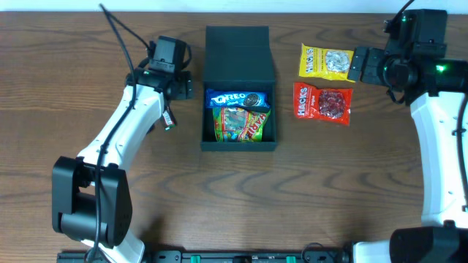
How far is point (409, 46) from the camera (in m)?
0.53
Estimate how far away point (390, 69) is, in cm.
57.5
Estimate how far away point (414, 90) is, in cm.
47.5
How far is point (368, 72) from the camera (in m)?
0.64
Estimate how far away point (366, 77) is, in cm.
64.1
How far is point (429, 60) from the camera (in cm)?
46.7
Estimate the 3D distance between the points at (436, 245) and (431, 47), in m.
0.29
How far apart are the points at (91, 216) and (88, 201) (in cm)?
2.5
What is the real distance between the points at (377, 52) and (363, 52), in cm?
2.9
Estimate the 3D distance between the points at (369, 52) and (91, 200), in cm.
54.3
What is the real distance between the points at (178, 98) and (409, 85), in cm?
48.8
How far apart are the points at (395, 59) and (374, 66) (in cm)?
5.7
